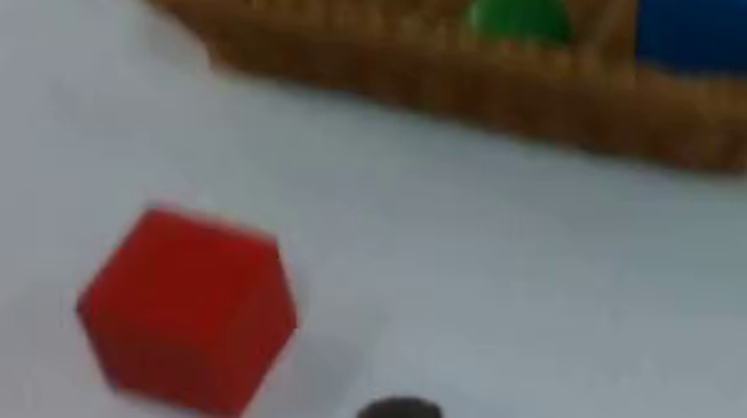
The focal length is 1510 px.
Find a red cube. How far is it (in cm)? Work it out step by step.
Pixel: (187, 307)
Edges: (91, 281), (286, 341)
Size in the image = √((286 - 91)² + (341 - 281)²) = 204 px
True size ≈ 6.9 cm
Distance = focal length × true size / size in the image = 1510 × 6.9 / 204 = 51.1 cm
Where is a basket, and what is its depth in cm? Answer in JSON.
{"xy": [464, 73], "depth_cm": 55.4}
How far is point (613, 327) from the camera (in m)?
0.521
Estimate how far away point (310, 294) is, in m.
0.539
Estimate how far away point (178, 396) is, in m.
0.494
